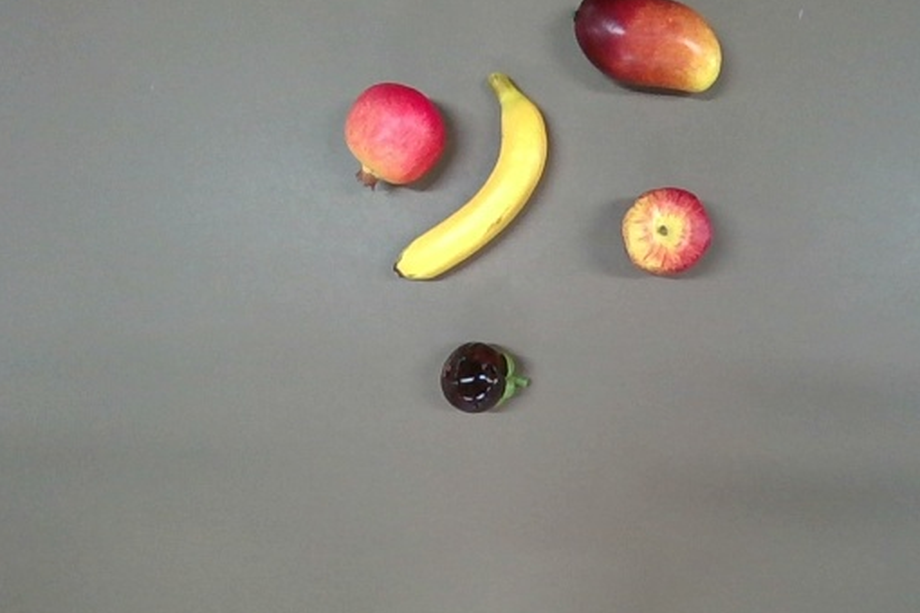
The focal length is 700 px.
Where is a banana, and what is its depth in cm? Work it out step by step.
Location: (469, 229)
Edge pixels: (440, 275), (528, 99)
Size in pixels = sqrt((528 - 440)^2 + (275 - 99)^2) = 197 px
Actual size: about 16.6 cm
Depth = focal length * actual size / size in pixels = 700 * 16.6 / 197 = 59.0 cm
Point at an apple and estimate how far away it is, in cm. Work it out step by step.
Location: (664, 224)
Edge pixels: (623, 231), (711, 231)
Size in pixels = 711 - 623 = 88 px
Actual size: about 7.0 cm
Depth = focal length * actual size / size in pixels = 700 * 7.0 / 88 = 55.7 cm
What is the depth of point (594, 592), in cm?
67.6
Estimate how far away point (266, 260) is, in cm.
64.7
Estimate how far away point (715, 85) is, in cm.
58.9
